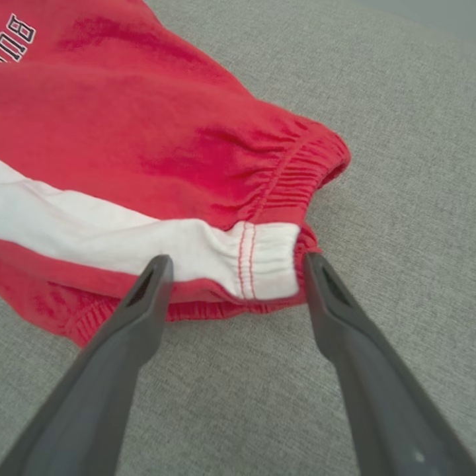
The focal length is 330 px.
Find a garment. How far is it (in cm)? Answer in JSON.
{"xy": [96, 156], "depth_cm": 15.1}
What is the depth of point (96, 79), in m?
0.16
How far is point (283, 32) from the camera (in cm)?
24.4
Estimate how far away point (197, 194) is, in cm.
13.1
